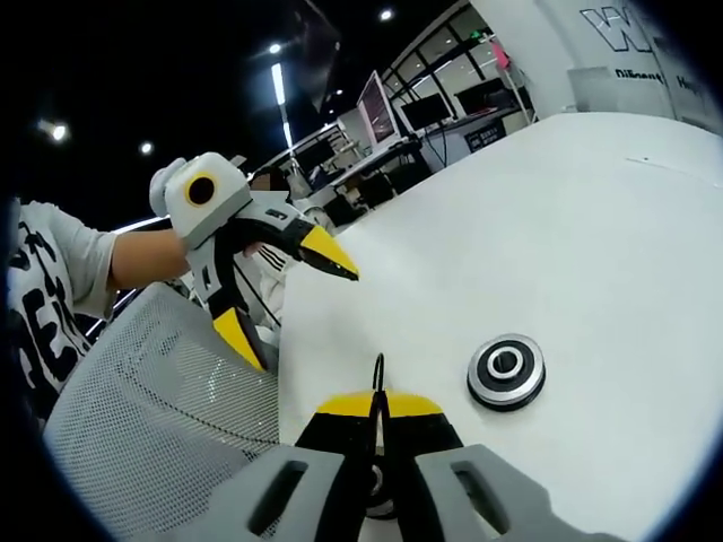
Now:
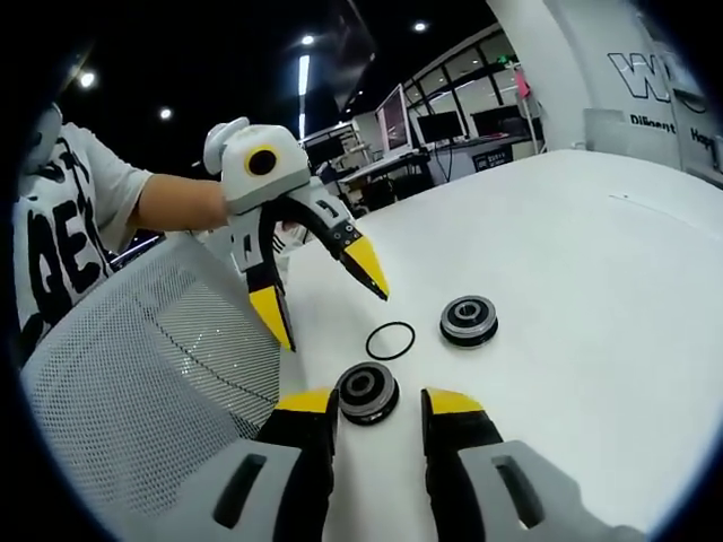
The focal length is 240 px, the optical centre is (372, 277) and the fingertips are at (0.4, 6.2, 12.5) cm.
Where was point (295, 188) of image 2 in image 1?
[241, 207]
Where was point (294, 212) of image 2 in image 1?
[248, 232]
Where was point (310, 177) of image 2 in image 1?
[253, 194]
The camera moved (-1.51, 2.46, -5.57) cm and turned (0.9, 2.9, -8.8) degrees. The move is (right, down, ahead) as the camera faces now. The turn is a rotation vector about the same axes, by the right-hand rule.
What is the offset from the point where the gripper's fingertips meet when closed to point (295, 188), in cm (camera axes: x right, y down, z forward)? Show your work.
Same point in image 1: (241, 207)
Lens distortion: too large to triangulate
Depth by eye ≈ 19.8 cm
Right of the camera ≈ -6.9 cm
Down from the camera ≈ -8.0 cm
From the fingertips = (right, down, depth) - fingertips = (-6.9, -8.0, 19.8) - (0.4, 6.2, 12.5) = (-7.3, -14.2, 7.3) cm
Would closing now pinch that exact spot? no
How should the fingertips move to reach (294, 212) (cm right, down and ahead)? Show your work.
Same point in image 1: (248, 232)
Lens distortion: large, but it mostly cancels out here
Corrected for the turn = (248, 232) rotated by (-0.9, -2.9, 8.8) degrees = (241, 215)
Disparity in x = 241 - 294 = -53 px
Pixels from centre = 241 - 372 = -131 px
Depth = (focal length × move right - pixels from centre × move ahead) / disparity = (240 × (-1.51) - (-131) × (-5.57)) / (-53) = (-362.4 - 729.67) / (-53) = -1092.07 / (-53) = 20.6 cm
Right of the camera ≈ -7.2 cm
Down from the camera ≈ -5.9 cm
From the fingertips = (right, down, depth) - fingertips = (-7.2, -5.9, 20.6) - (0.4, 6.2, 12.5) = (-7.6, -12.1, 8.1) cm
Would closing now pinch that exact spot? no
